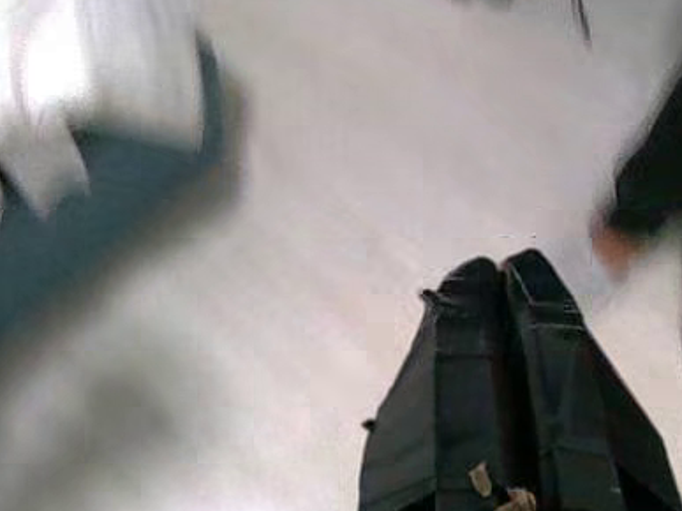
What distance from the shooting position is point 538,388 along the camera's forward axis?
0.07 m

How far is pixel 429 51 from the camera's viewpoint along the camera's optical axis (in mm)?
989

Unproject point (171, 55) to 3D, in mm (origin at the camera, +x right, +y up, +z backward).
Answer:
(-134, 161, -581)

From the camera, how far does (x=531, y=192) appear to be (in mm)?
897

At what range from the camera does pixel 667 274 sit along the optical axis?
33.73 inches

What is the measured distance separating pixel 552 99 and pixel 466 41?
0.15 m

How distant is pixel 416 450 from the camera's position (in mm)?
70

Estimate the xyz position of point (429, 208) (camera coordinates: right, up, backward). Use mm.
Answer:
(111, 58, -884)

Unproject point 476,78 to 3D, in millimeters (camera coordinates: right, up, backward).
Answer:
(190, 247, -971)

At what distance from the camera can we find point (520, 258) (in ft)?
0.31

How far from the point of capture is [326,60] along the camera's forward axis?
97.4 cm

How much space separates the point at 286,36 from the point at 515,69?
0.33 metres

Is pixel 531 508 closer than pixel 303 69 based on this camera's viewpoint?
Yes

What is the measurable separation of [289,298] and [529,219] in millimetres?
311

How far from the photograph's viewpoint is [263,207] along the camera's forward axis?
34.85 inches

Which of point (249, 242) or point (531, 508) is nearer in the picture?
point (531, 508)

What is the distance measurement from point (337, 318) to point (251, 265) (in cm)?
12.1

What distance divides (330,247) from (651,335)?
0.40 metres

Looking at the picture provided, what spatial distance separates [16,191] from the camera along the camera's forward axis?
58.0cm

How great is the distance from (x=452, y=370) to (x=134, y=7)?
51.9cm
